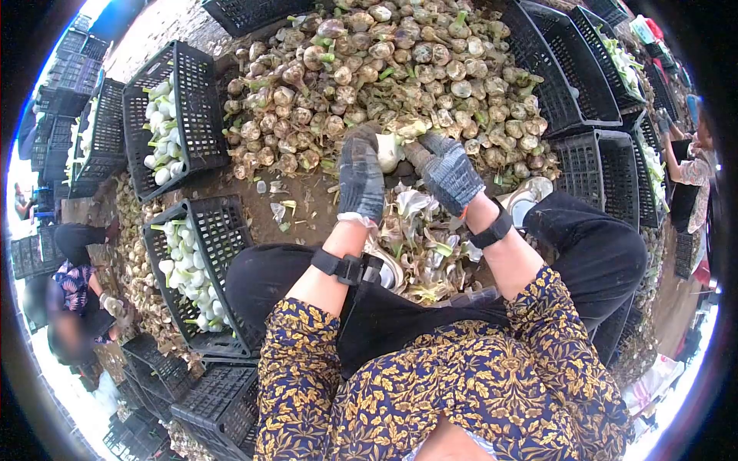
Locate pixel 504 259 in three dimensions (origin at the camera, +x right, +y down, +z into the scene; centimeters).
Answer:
(17.0, 3.4, 25.3)

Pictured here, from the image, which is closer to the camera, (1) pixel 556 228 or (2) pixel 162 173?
(1) pixel 556 228

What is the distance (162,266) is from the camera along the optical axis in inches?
20.99

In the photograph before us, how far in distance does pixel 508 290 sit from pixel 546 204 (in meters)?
0.32

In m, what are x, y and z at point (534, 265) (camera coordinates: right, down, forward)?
(0.207, 0.042, 0.234)

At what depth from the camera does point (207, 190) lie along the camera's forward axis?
0.69m

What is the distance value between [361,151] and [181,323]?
80.2 centimetres

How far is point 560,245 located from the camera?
0.35 meters

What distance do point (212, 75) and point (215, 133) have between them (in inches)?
9.60

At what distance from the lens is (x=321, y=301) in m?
0.27

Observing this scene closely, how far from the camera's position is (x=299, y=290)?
27.4cm

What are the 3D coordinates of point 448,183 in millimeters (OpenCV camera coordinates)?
(90, -52, 242)

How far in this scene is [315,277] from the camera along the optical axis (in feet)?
0.90

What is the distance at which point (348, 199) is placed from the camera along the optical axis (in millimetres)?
273

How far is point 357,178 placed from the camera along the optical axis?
261 mm

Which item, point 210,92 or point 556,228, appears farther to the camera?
point 210,92

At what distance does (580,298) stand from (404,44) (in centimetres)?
64.4

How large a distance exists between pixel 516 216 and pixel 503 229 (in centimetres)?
35.4

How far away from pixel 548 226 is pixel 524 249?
0.803ft

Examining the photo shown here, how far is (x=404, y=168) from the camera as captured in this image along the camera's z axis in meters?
0.29
